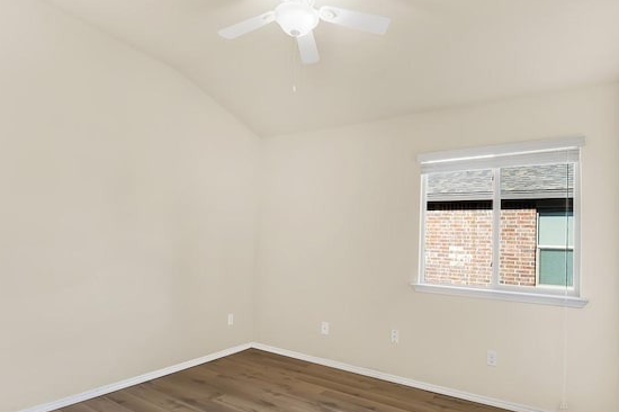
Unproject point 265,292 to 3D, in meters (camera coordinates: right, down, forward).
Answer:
(-0.52, 1.01, 4.30)

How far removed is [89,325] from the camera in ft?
9.32

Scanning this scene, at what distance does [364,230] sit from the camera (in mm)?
3665

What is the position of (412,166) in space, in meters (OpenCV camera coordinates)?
(0.94, -0.36, 3.43)

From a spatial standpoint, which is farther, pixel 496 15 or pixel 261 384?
pixel 261 384

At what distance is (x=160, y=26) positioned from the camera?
9.63 feet

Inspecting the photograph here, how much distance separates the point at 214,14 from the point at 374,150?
1825mm

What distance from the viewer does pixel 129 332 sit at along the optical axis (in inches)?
123

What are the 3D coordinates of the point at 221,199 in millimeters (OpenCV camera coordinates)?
(-957, -63, 4022)

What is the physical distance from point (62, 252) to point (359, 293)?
2541mm

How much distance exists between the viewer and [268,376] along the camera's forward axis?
3391mm

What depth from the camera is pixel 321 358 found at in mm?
3806

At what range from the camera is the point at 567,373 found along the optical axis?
2.64m

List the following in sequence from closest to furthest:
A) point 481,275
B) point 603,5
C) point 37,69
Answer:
point 603,5, point 37,69, point 481,275

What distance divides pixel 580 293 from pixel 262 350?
10.1 ft

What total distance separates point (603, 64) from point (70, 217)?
391 centimetres

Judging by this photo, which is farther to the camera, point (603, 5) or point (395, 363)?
point (395, 363)

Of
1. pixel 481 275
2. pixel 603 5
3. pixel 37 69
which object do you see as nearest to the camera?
pixel 603 5

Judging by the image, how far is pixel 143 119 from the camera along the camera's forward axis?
3.31 m

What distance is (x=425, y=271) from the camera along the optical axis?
3.38 m

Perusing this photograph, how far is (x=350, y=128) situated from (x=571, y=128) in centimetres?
186

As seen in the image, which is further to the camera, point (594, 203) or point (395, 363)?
point (395, 363)

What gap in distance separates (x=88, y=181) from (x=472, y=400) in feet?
11.5
